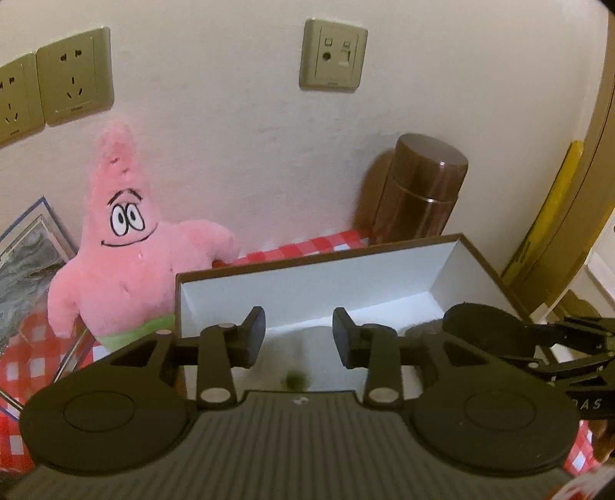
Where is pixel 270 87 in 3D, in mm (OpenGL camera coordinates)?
(-34, 181, -295)

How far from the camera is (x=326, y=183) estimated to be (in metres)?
0.424

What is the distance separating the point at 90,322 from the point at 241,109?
0.283 meters

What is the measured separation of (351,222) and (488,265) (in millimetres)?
258

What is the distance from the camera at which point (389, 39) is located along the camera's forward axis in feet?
0.996

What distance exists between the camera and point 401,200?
1.240ft

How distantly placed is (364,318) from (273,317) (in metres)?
0.122

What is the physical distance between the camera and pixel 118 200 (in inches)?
9.40

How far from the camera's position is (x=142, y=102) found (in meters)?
0.241

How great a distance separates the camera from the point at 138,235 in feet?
0.801

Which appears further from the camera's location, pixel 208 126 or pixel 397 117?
pixel 397 117

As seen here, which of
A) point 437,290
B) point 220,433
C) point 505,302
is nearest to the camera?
point 220,433

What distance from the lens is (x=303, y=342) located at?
0.295 metres

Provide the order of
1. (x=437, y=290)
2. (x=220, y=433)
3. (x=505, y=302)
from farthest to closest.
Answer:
(x=437, y=290) → (x=505, y=302) → (x=220, y=433)

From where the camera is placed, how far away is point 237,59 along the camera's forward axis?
10.14 inches

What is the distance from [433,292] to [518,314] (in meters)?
0.155

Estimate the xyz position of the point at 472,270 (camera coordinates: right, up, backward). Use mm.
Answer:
(222, -35, -322)

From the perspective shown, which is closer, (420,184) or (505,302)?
(505,302)

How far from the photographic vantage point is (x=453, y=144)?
49.6cm

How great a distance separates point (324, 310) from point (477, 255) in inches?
8.15

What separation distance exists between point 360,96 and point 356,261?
0.226 meters

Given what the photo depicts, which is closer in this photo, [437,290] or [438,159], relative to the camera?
[438,159]

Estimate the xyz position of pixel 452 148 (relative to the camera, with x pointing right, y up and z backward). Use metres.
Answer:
(0.227, 0.143, -0.369)
